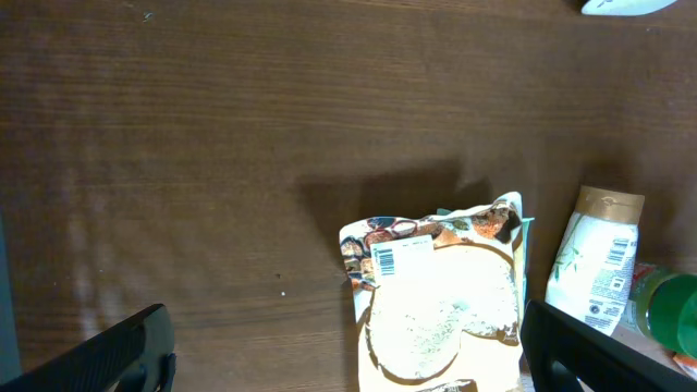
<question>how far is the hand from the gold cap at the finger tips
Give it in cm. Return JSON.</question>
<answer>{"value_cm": 30.9}</answer>
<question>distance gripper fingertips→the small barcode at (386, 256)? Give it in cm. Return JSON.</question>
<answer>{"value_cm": 18.6}</answer>
